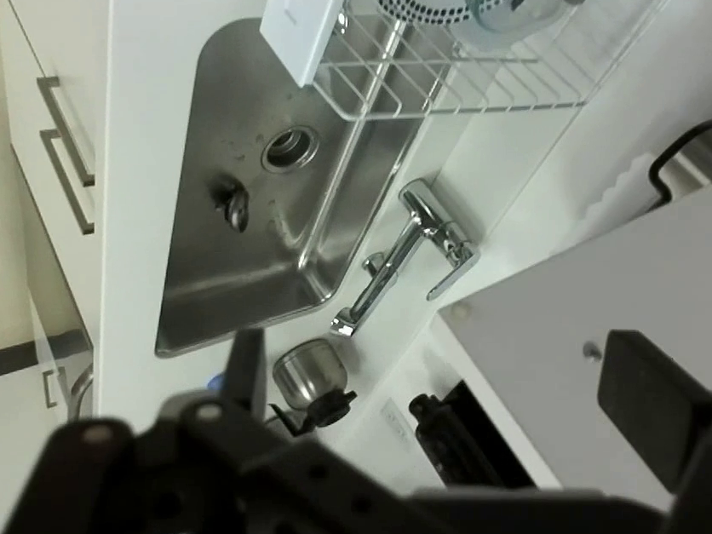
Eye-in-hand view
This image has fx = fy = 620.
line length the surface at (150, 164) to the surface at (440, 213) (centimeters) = 52.7
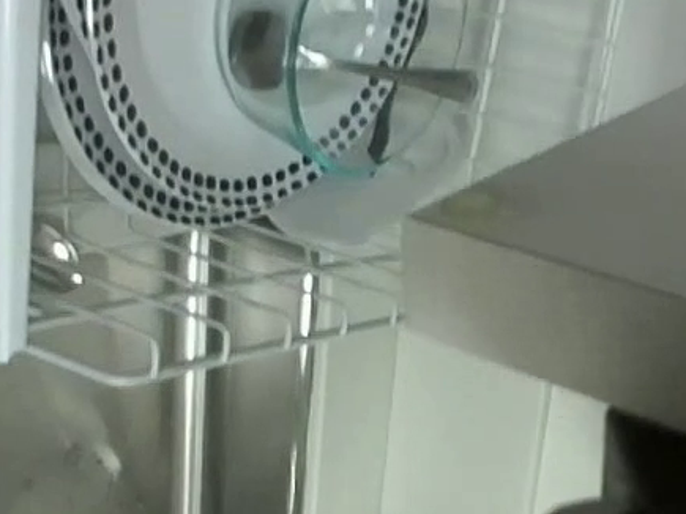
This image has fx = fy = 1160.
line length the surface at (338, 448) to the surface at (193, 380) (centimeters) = 14.0
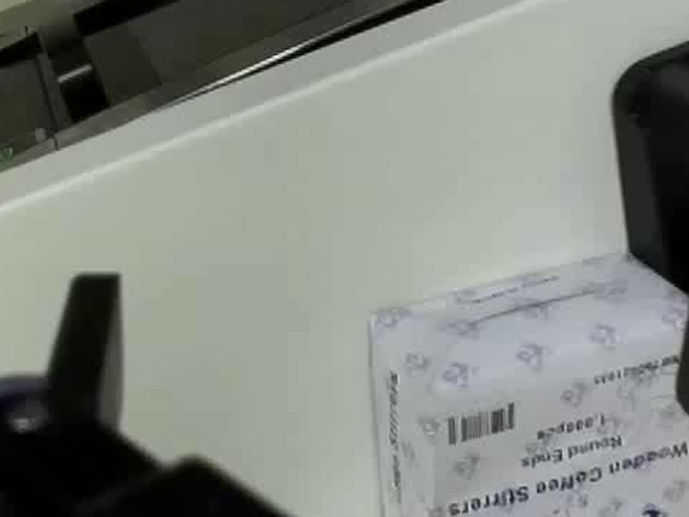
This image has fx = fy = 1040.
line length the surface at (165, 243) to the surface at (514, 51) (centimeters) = 13.2
